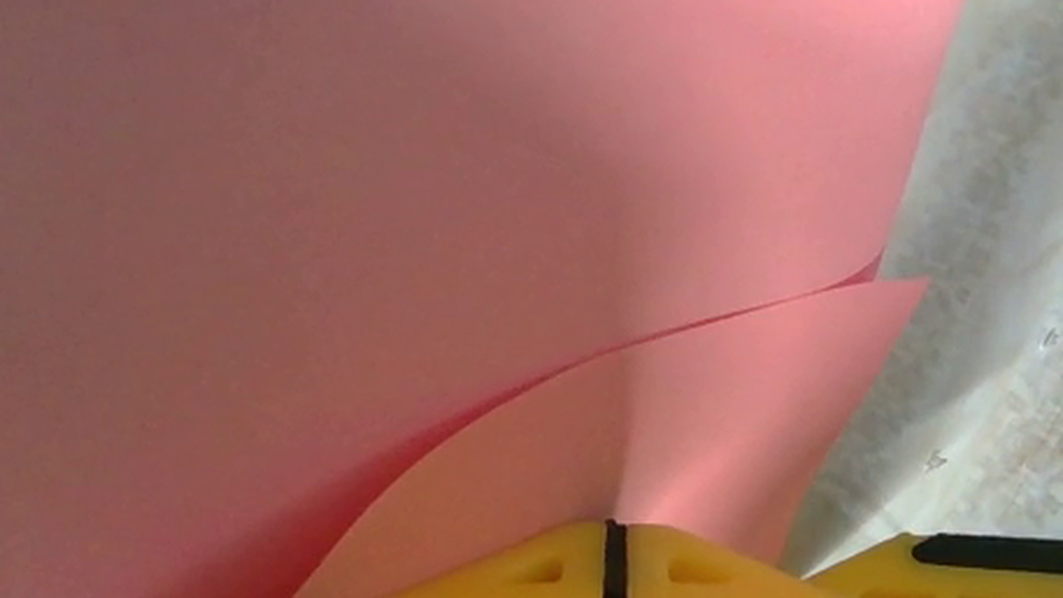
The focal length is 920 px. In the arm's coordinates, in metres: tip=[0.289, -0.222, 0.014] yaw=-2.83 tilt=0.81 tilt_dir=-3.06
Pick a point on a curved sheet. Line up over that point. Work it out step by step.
Curved sheet: pixel (691, 429)
Where the gripper would land: (584, 542)
Error right in the picture ≈ 0.016 m
Error up in the picture ≈ 0.006 m
Picture right, in the arm's axes = (cos(yaw), sin(yaw)) = (cos(-2.83), sin(-2.83)) = (-0.952, -0.307)
Picture up, in the arm's axes = (-sin(yaw), cos(yaw)) = (0.307, -0.952)
Move = error right · picture right + error up · picture up = 0.016 · (-0.952, -0.307) + 0.006 · (0.307, -0.952) = (-0.013, -0.011) m
Goal = tip + move = (0.289, -0.222) + (-0.013, -0.011) = (0.276, -0.233) m
Length of the move = √((-0.013)² + (-0.011)²) = 0.017 m
Already lined up (within 0.02 m)? 0.017 < 0.02, so yes
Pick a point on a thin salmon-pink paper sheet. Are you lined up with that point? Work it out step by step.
Thin salmon-pink paper sheet: pixel (380, 45)
Where the gripper would land: (584, 542)
Error right in the picture ≈ -0.014 m
Error up in the picture ≈ 0.060 m
Picture right, in the arm's axes = (cos(yaw), sin(yaw)) = (cos(-2.83), sin(-2.83)) = (-0.952, -0.307)
Picture up, in the arm's axes = (-sin(yaw), cos(yaw)) = (0.307, -0.952)
Move = error right · picture right + error up · picture up = -0.014 · (-0.952, -0.307) + 0.060 · (0.307, -0.952) = (0.032, -0.053) m
Goal = tip + move = (0.289, -0.222) + (0.032, -0.053) = (0.321, -0.275) m
Length of the move = √(0.032² + (-0.053)²) = 0.062 m
Lined up (within 0.02 m)? 0.062 ≥ 0.02, so no
